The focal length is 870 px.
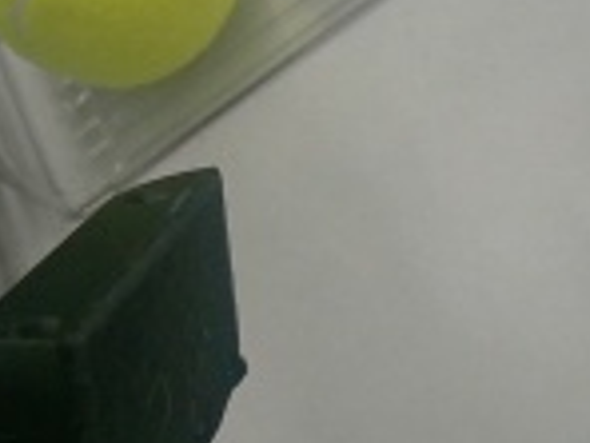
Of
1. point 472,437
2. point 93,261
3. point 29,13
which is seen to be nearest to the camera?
point 93,261

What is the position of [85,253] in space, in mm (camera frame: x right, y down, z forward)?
(-19, 3, 87)

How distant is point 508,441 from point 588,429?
0.017 metres

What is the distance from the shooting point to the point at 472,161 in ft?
0.685

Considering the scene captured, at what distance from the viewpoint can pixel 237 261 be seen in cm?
23.0

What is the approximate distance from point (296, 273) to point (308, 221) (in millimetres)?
14

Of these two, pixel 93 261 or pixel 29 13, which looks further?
pixel 29 13

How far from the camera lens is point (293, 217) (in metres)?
0.227

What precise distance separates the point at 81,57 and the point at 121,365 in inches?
6.54

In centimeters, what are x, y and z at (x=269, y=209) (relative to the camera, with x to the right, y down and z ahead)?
(-0.6, -0.3, 23.2)

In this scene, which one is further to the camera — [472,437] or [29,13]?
[29,13]

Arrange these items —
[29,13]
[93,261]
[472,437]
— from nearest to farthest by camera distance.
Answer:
1. [93,261]
2. [472,437]
3. [29,13]

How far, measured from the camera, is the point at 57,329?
73mm

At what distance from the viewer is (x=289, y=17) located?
0.252 meters

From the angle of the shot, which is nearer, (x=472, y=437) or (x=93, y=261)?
(x=93, y=261)

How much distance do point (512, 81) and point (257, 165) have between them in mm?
72

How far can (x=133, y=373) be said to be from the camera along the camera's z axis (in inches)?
3.17

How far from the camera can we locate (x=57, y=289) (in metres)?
0.081

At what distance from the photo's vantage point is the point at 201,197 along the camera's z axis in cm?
9.9

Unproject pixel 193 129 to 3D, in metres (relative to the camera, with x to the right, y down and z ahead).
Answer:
(-0.027, -0.026, 0.254)

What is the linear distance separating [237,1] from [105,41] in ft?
0.168

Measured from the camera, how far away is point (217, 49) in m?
0.260
